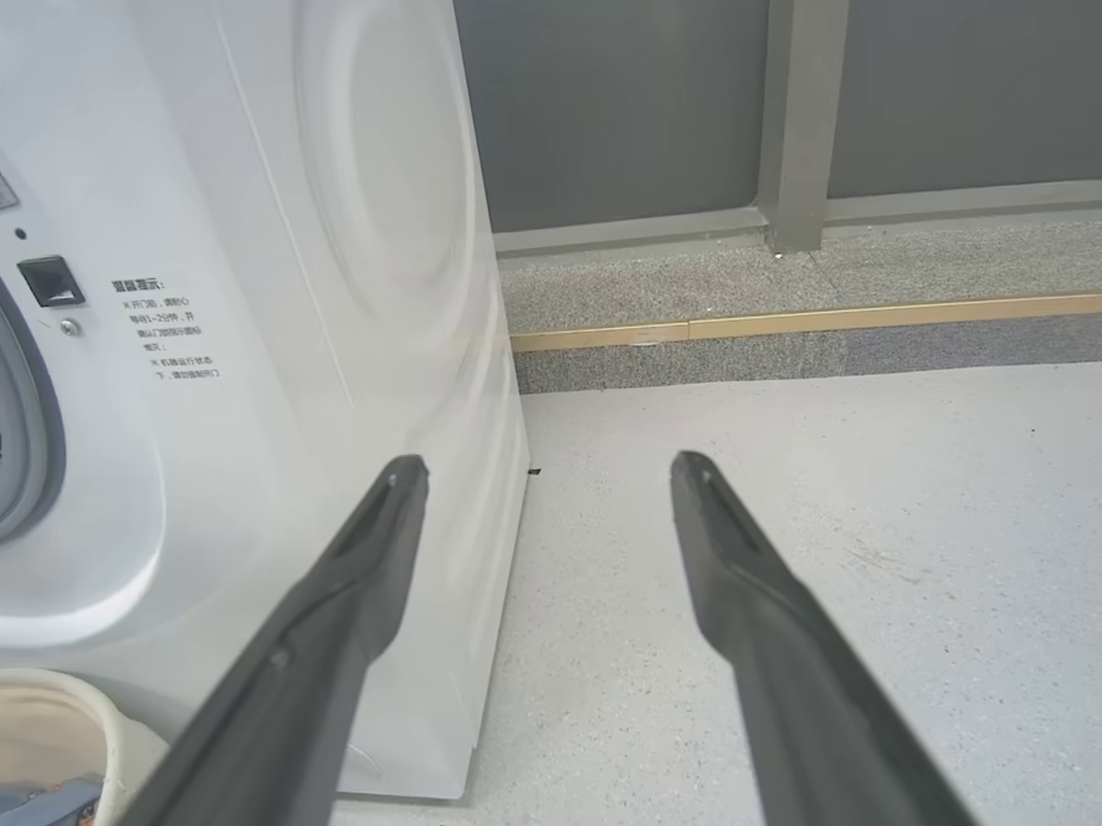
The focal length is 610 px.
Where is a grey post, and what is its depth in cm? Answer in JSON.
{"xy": [803, 88], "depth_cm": 91.4}
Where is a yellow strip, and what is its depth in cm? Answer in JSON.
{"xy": [875, 312], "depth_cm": 89.0}
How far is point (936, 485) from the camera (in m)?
0.727
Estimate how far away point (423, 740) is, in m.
0.417
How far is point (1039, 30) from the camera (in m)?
0.893
